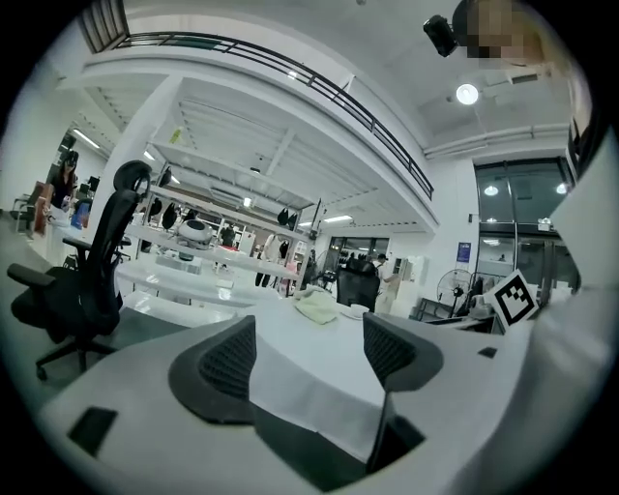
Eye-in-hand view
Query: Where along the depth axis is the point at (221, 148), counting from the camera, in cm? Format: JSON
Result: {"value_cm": 229.4}
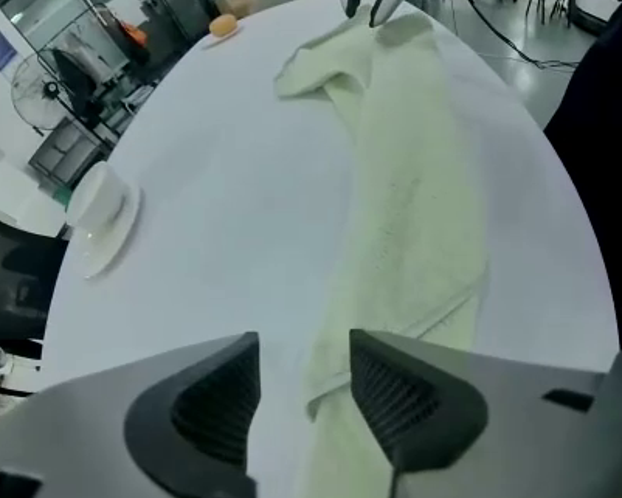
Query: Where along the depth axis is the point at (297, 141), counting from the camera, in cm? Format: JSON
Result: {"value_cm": 22.5}
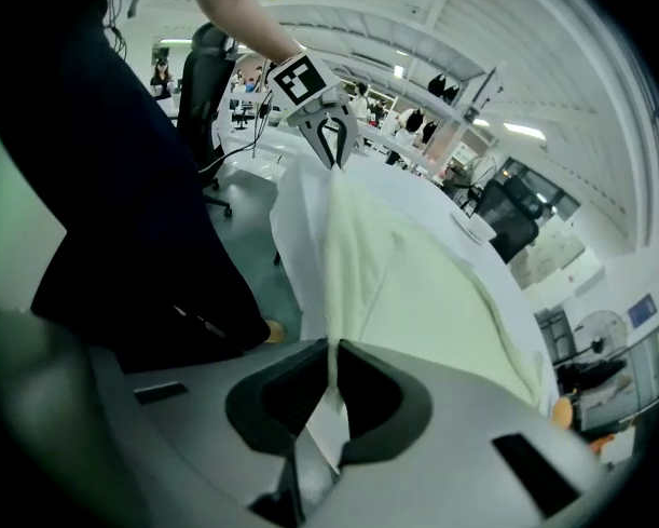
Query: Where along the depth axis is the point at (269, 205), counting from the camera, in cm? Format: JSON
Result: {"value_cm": 125.0}
